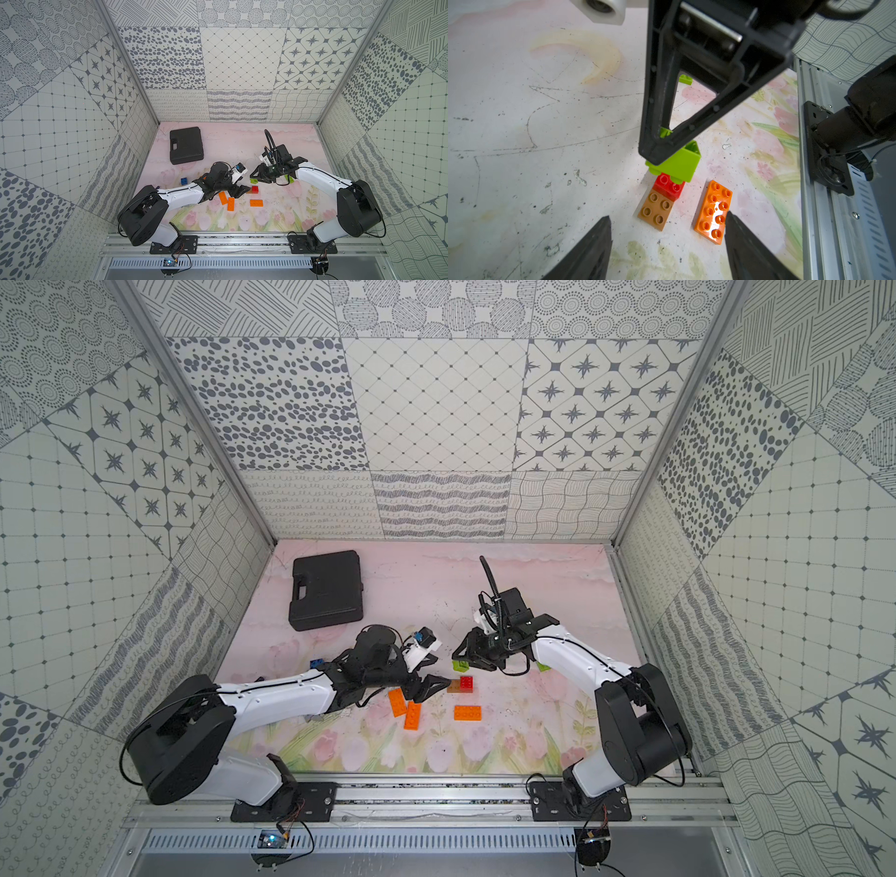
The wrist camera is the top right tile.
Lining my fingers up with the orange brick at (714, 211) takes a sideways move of 5.8 cm right.
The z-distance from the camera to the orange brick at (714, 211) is 19.6 cm.
